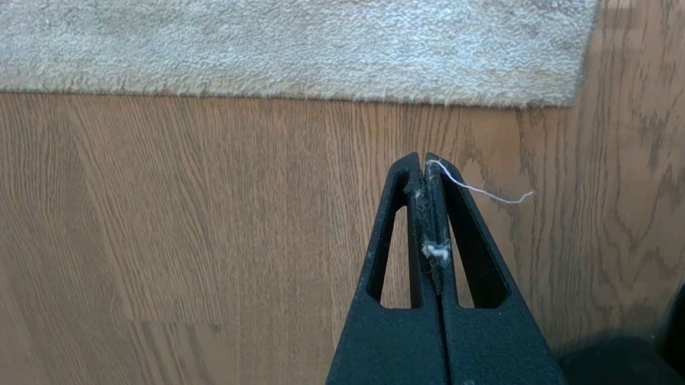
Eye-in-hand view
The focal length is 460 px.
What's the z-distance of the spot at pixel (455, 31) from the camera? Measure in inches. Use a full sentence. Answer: The spot at pixel (455, 31) has a depth from the camera of 14.7 in.
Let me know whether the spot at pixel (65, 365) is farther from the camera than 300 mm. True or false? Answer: true
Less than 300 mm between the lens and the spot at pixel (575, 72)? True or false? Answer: false
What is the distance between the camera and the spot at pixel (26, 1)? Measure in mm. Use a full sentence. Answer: The spot at pixel (26, 1) appears at a camera distance of 421 mm.
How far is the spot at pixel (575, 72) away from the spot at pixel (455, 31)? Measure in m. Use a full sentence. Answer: The vector from the spot at pixel (575, 72) to the spot at pixel (455, 31) has a length of 0.113 m.
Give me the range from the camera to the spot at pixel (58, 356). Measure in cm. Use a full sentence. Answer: The z-distance from the camera to the spot at pixel (58, 356) is 63.4 cm.
